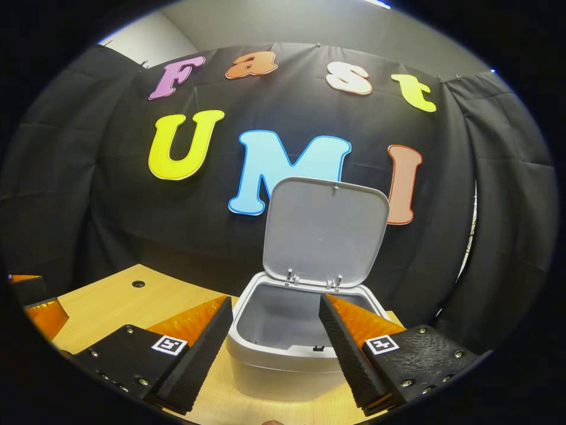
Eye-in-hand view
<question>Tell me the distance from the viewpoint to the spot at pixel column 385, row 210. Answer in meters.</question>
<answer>about 0.266 m</answer>
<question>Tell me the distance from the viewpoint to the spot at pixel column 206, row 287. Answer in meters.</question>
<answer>about 0.624 m</answer>
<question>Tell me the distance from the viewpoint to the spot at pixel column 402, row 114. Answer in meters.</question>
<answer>about 0.501 m</answer>
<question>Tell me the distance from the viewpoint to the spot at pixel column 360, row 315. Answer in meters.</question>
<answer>about 0.103 m</answer>
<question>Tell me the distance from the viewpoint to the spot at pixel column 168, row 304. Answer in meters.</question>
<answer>about 0.464 m</answer>
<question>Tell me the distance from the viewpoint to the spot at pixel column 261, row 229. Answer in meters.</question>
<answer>about 0.566 m</answer>
